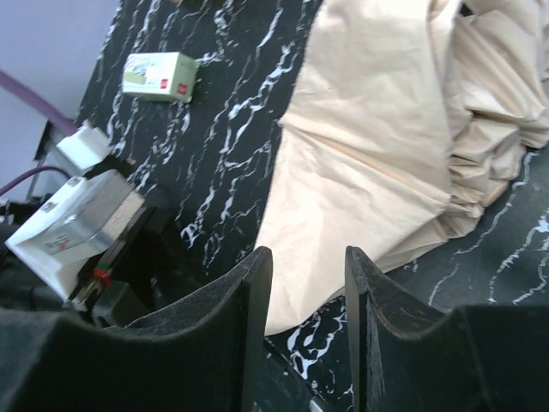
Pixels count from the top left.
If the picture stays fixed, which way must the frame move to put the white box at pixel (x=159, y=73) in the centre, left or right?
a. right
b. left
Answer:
b.
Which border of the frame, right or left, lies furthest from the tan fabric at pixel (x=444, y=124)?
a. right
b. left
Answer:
b.
